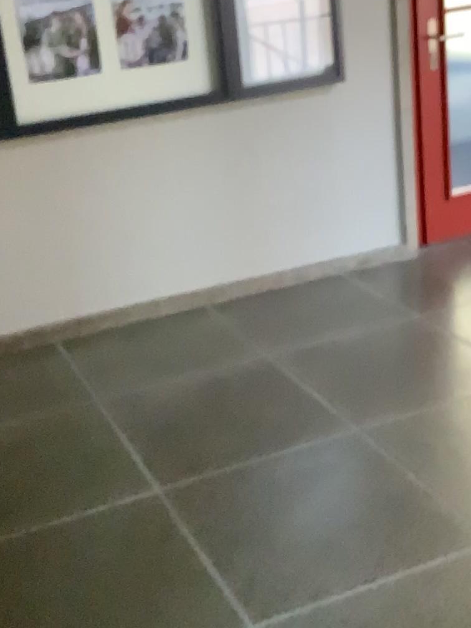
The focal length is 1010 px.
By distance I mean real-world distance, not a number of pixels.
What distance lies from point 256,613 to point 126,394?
1309 mm

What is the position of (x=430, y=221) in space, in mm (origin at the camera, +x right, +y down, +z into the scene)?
(938, -446, 4836)

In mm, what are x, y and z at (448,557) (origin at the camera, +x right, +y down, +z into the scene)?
(537, 611, 2601)

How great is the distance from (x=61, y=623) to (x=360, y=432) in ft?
3.82

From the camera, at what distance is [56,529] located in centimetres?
287

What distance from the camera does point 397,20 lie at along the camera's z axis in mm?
4433

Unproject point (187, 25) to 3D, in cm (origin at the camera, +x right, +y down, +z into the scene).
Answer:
(-20, -119, 406)

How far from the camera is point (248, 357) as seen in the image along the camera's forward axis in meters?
3.86

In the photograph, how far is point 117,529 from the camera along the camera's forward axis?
9.35ft

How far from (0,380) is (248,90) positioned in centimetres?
157

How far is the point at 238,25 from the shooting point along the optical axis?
411 cm

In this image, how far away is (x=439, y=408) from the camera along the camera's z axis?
333 cm

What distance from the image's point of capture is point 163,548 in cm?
275

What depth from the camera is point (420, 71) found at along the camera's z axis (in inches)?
181

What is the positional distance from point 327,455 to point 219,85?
176 cm

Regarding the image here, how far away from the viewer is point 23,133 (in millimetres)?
3934

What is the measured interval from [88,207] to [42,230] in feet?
0.71
